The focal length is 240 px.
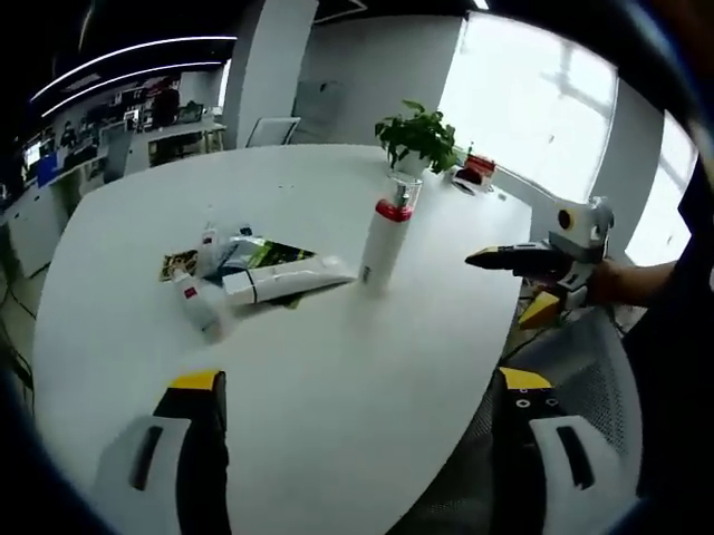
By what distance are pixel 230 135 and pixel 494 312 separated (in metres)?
3.100

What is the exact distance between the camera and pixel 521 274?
0.267 metres

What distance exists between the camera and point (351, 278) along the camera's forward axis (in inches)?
13.71

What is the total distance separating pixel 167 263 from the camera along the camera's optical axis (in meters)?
0.283

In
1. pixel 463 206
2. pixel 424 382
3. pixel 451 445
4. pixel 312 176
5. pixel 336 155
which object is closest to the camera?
pixel 451 445

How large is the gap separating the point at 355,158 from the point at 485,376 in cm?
106.3

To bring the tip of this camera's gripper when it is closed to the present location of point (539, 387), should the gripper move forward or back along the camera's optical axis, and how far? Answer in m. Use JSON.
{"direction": "back", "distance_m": 0.051}

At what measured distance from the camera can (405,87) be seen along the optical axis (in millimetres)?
2096

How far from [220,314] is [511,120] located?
8.527ft

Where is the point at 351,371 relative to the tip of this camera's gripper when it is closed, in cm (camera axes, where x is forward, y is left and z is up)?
(11.1, 0.8, -6.2)

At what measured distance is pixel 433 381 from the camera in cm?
24.1

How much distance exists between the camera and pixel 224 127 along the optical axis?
179.9 centimetres

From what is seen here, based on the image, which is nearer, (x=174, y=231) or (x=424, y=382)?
(x=424, y=382)

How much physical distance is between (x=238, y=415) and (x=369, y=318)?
198 mm

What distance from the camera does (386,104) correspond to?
2318 mm

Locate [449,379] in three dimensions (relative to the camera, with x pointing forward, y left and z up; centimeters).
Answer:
(24.5, -10.4, -13.5)

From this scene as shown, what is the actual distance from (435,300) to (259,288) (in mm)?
258

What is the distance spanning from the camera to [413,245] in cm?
47.8

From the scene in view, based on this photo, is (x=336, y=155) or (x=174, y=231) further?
(x=336, y=155)

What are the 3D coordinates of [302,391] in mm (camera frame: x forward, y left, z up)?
(204, 58, -123)

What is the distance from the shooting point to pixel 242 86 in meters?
1.777

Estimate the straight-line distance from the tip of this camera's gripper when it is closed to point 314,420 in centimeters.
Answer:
11.8

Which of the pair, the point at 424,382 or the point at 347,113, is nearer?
the point at 424,382

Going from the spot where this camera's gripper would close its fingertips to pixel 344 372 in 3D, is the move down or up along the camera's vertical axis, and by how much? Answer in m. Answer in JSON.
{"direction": "down", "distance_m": 0.062}

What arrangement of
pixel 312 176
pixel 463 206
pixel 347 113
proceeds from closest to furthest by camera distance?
pixel 312 176
pixel 463 206
pixel 347 113

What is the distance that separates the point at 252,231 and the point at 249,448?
0.356 metres

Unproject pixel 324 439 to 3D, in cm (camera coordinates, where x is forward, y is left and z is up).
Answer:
(16.9, 3.4, -15.6)
